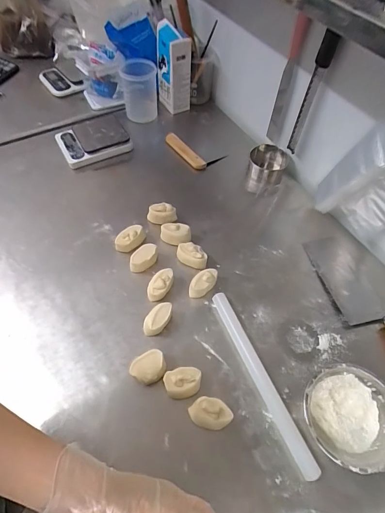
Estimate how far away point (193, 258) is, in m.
0.682
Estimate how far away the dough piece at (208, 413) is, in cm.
53.1
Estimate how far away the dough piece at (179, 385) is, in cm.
55.5
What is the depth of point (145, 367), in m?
0.548
